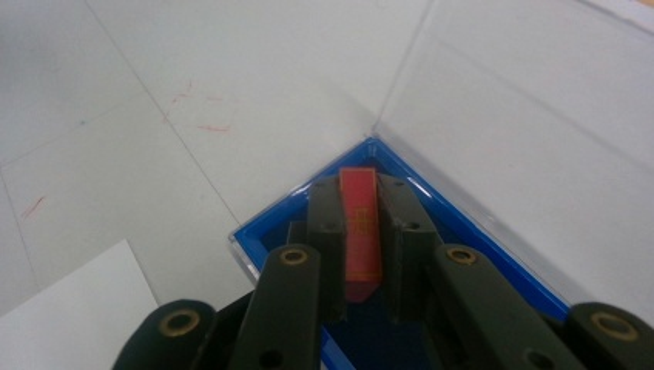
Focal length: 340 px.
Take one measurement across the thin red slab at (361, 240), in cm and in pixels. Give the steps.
Actual size ≈ 4.2 cm
Edges: (357, 169), (365, 300)
Size in the image = √((365 - 357)² + (300 - 169)²) = 131 px
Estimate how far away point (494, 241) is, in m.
0.135
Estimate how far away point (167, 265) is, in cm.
15.7
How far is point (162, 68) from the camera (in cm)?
22.3
